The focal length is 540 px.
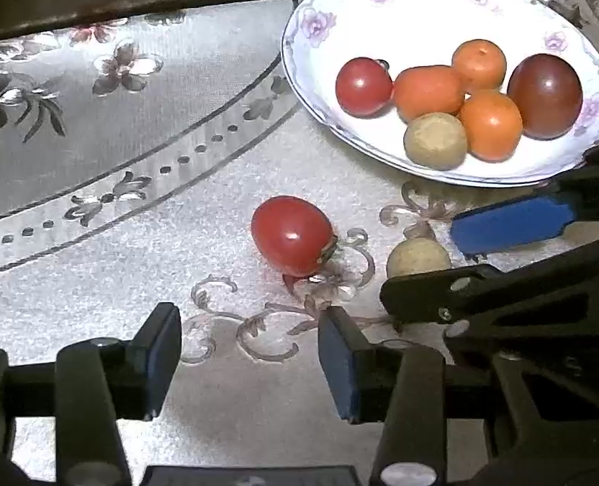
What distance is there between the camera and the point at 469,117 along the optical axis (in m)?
0.232

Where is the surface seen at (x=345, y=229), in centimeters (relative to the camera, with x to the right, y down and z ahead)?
(2.0, -0.6, 23.1)

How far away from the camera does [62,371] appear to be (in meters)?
0.086

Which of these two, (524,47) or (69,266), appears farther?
(524,47)

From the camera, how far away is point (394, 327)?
0.205 m

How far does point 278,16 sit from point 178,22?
0.062 metres

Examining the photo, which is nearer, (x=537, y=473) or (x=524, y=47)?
(x=537, y=473)

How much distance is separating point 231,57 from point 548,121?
17.8 centimetres

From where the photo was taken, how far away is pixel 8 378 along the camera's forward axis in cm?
8.2

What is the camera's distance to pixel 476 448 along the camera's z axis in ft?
0.571

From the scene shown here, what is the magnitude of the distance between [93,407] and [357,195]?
0.598 feet

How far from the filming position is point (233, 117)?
0.880ft

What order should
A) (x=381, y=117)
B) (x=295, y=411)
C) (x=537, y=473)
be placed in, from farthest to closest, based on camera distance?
(x=381, y=117), (x=295, y=411), (x=537, y=473)

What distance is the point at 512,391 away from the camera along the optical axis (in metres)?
0.081

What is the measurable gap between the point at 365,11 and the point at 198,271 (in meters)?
0.189

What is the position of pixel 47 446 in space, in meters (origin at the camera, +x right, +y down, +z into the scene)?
(-0.088, 0.076, 0.167)

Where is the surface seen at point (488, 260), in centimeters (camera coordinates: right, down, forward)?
(8.2, 0.9, 22.3)

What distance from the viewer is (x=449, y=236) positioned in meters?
0.215

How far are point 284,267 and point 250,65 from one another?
5.53 inches

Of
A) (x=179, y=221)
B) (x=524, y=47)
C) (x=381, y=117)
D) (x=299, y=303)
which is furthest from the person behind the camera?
(x=524, y=47)

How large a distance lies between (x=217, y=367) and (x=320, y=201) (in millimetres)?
89

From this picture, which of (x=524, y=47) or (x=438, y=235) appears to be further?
(x=524, y=47)

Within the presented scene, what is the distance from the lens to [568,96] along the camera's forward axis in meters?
0.229
